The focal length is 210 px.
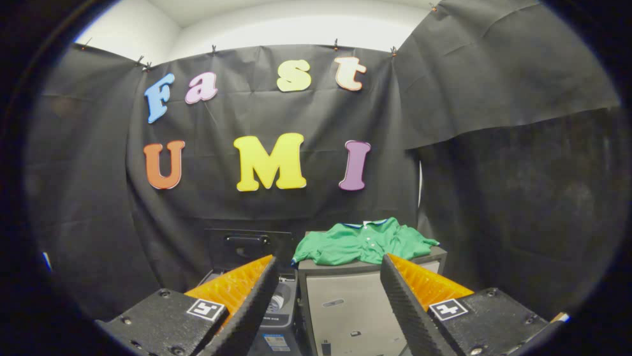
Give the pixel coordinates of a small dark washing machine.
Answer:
(282, 334)

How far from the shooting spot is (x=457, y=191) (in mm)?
749

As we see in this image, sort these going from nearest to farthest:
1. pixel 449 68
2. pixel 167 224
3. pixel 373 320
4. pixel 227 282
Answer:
pixel 227 282 → pixel 373 320 → pixel 449 68 → pixel 167 224

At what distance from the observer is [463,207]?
712 mm

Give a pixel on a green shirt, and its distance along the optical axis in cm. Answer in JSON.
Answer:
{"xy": [365, 242], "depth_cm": 55.0}

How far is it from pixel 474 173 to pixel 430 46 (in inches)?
28.22

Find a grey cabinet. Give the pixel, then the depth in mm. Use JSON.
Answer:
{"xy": [355, 321], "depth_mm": 438}

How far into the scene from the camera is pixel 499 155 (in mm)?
506

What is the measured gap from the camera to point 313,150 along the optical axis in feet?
3.458

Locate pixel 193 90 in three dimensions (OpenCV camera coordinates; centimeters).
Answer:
(-78.4, -61.8, 100.3)

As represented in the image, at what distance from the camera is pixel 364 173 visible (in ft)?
3.585

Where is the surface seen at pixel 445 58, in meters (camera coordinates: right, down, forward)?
(0.532, -0.586, 0.586)

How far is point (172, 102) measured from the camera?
0.988 meters

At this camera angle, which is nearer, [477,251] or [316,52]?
[477,251]

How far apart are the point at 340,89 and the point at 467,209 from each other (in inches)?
38.25

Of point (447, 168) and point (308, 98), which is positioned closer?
point (447, 168)

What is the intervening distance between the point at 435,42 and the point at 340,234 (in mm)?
1029

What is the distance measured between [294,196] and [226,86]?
843mm

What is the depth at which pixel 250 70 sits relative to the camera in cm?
103.6

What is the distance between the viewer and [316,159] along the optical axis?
1.055 metres
